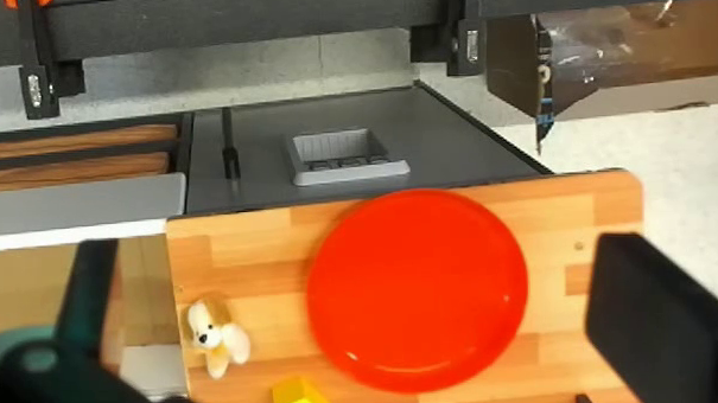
* **nearer item, the spot at (406, 81) vs the spot at (512, 232):** the spot at (512, 232)
* **the red plate seen at (415, 290) camera distance:** 74 cm
